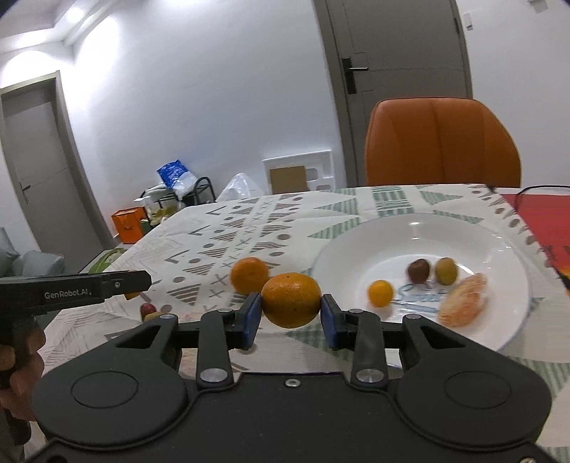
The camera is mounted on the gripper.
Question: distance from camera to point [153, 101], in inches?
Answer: 65.9 inches

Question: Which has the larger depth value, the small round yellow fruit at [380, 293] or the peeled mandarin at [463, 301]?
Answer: the small round yellow fruit

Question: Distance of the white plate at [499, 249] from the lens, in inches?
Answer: 8.2 inches

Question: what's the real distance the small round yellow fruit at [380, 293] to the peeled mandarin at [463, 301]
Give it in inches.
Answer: 2.9 inches

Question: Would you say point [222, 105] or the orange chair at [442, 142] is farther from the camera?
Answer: point [222, 105]

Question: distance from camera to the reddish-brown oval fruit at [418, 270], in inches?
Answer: 9.2 inches

